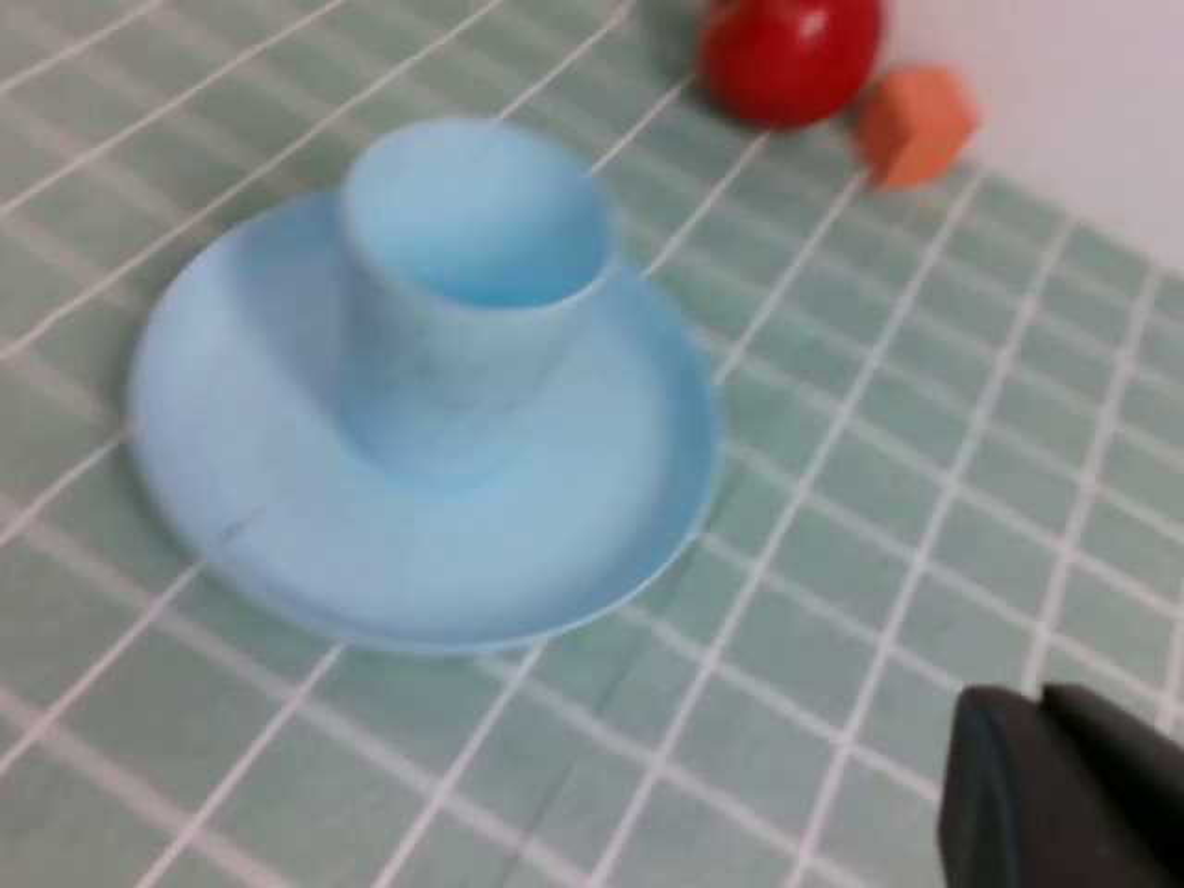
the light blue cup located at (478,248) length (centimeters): 11.3
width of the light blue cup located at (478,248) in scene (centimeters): 6.8
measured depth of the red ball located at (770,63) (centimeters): 50.3
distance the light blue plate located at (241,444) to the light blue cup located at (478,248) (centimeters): 9.9
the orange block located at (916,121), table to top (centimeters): 4.3
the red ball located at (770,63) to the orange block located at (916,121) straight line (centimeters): 7.5
